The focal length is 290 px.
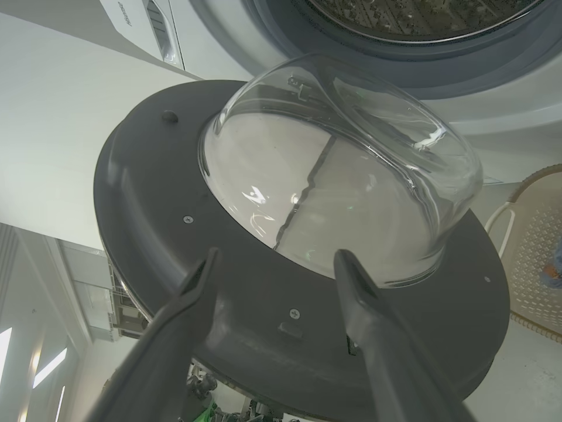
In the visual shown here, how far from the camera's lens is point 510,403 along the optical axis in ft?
1.622

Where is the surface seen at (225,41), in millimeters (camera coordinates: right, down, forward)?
(-78, -237, 417)

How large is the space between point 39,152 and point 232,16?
3.911 ft

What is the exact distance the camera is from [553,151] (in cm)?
40.2

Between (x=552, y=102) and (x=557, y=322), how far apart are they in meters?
0.317

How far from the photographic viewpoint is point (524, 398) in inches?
18.79

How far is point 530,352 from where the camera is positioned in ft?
1.648

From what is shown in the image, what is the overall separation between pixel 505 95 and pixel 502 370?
0.508m

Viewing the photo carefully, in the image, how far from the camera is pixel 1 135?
1.091m

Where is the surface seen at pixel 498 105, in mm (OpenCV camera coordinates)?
(273, -132, 375)

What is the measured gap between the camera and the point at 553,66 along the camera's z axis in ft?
0.960

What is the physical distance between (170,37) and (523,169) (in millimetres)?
611

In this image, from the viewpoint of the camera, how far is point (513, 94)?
1.149ft

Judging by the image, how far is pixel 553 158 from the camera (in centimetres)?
41.4

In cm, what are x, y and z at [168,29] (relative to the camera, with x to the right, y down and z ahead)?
(-17.3, -27.9, 45.4)

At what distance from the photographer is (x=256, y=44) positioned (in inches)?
15.80
